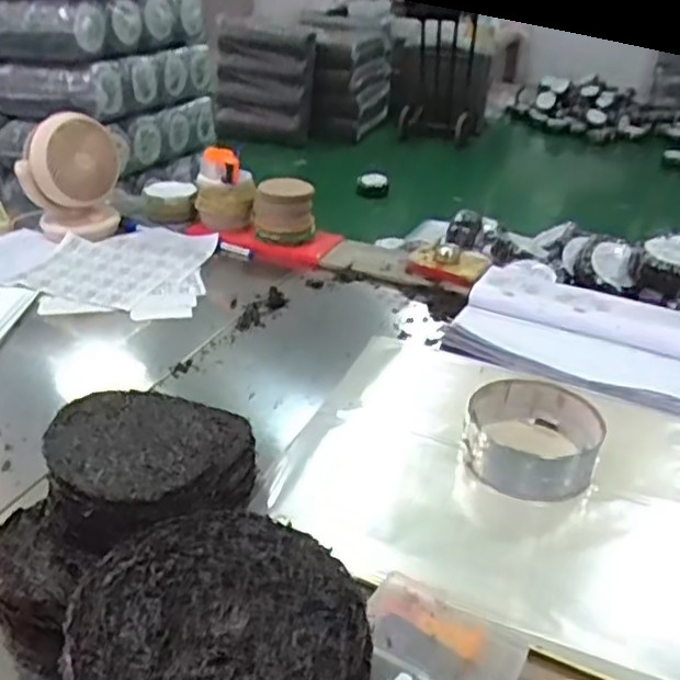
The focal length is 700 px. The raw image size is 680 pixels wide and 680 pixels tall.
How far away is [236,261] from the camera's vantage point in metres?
1.850

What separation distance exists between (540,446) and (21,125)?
2.094m

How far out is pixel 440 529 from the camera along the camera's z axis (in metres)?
1.000

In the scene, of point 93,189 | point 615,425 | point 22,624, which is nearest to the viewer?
point 22,624

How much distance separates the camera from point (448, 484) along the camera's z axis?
111.5cm

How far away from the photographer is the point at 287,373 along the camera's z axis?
1.477 metres

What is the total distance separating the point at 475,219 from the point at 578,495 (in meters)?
1.593

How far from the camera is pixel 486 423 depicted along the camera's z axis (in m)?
1.244

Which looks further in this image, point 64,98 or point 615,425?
point 64,98

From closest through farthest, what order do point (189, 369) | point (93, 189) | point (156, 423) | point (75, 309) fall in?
point (156, 423)
point (189, 369)
point (75, 309)
point (93, 189)

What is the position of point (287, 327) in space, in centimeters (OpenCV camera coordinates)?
(-11.8, -2.8, 158.9)

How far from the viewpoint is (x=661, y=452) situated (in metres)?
1.179

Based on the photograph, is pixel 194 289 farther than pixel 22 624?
Yes

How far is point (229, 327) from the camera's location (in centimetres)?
149.9

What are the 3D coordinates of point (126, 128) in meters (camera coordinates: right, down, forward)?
(-0.746, -0.738, 2.456)

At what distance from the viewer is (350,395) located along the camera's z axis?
1.253m

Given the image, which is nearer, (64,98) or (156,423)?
(156,423)

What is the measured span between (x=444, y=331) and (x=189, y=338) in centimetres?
55.8

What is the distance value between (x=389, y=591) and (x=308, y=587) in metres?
0.348

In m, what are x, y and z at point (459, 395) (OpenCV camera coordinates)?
(0.220, 0.102, 1.300)

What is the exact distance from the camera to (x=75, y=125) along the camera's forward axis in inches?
70.14

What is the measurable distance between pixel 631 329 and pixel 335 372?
25.45 inches

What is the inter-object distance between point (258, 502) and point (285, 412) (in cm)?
33.0
